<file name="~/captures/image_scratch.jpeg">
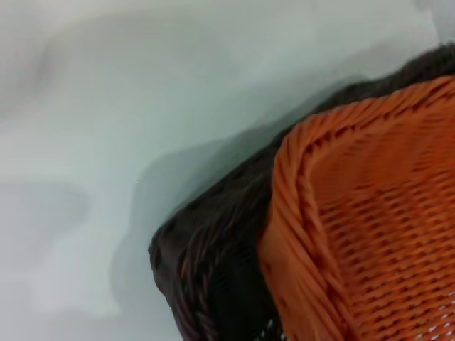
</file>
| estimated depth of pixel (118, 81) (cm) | 25.7 |
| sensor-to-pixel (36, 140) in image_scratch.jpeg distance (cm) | 23.8 |
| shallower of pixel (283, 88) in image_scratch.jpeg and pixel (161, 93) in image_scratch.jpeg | pixel (161, 93) in image_scratch.jpeg |
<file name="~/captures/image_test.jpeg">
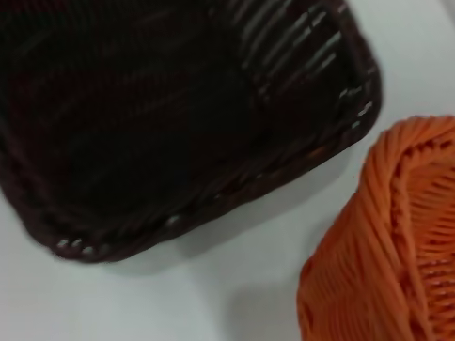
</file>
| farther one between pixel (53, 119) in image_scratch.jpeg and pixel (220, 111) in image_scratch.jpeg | pixel (220, 111) in image_scratch.jpeg |
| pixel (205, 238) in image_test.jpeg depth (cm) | 35.3 |
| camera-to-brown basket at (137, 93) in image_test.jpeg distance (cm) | 36.7 |
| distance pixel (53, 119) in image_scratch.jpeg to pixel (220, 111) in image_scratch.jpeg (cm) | 10.8 |
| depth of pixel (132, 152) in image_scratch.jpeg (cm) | 26.7 |
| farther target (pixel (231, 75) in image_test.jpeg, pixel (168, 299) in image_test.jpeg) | pixel (231, 75) in image_test.jpeg |
